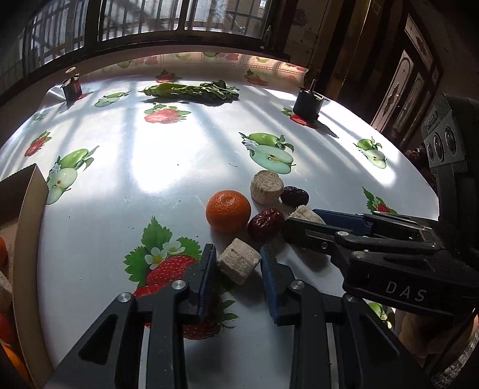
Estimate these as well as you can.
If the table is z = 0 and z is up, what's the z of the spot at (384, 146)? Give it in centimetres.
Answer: around 3.1 cm
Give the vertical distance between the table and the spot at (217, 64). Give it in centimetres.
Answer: around 4.0 cm
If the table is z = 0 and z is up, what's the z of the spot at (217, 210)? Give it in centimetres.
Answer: around 2.1 cm
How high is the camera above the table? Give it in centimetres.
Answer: around 12.0 cm
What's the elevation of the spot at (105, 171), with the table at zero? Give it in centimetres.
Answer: around 0.0 cm
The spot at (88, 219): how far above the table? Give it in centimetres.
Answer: around 0.0 cm
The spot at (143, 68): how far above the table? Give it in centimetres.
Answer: around 3.1 cm
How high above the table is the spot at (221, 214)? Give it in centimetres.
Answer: around 2.1 cm
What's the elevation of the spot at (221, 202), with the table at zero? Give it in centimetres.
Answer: around 2.3 cm
